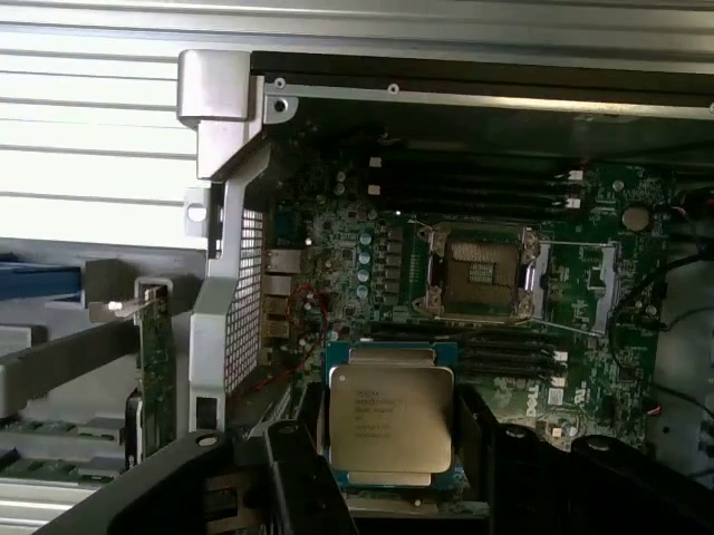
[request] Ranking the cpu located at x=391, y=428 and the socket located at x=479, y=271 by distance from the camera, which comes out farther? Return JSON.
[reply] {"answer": "socket"}
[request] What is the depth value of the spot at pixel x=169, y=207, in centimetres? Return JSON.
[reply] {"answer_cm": 36.9}
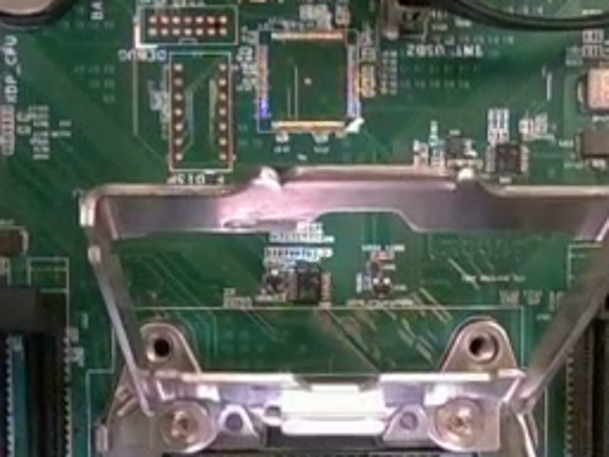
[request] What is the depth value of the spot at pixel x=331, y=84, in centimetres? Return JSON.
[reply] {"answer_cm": 16.7}
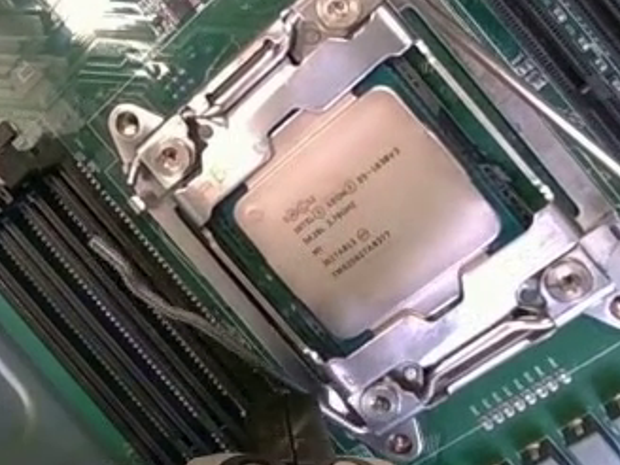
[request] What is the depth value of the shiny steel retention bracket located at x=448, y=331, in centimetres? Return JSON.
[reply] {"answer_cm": 15.9}
